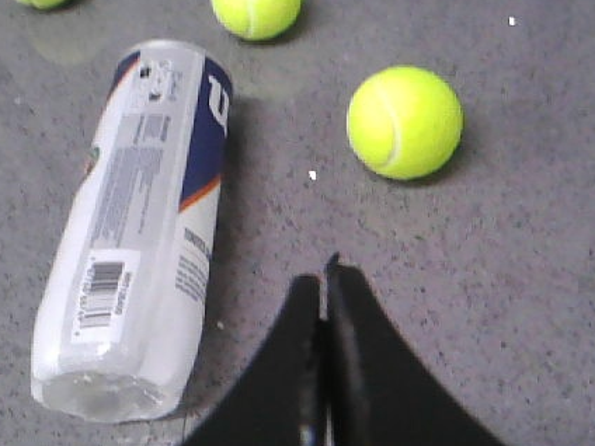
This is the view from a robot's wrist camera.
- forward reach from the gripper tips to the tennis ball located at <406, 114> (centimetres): 26.2
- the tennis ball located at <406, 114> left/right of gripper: right
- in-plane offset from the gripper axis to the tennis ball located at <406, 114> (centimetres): right 4.5, down 5.2
